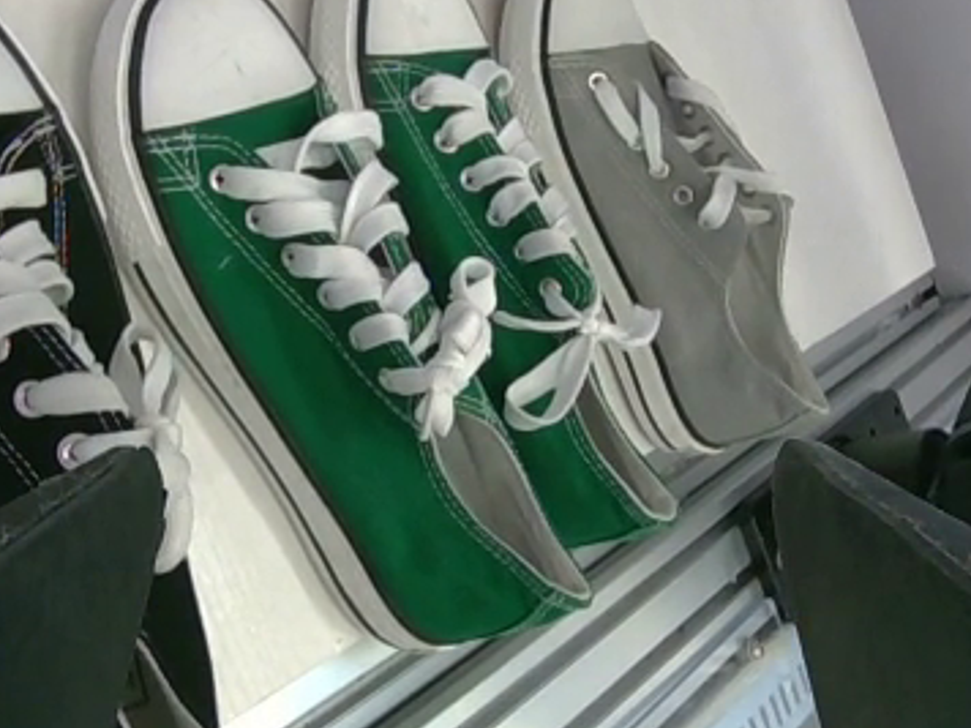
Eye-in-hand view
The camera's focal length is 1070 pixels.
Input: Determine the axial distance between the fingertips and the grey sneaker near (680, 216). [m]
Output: 0.272 m
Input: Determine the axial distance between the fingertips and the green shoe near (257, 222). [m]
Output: 0.166 m
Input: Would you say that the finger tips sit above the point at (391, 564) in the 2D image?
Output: Yes
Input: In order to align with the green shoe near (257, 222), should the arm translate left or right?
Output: Left
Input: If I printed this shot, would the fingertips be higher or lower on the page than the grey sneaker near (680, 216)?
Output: Lower
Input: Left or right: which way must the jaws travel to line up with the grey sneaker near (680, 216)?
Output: Right
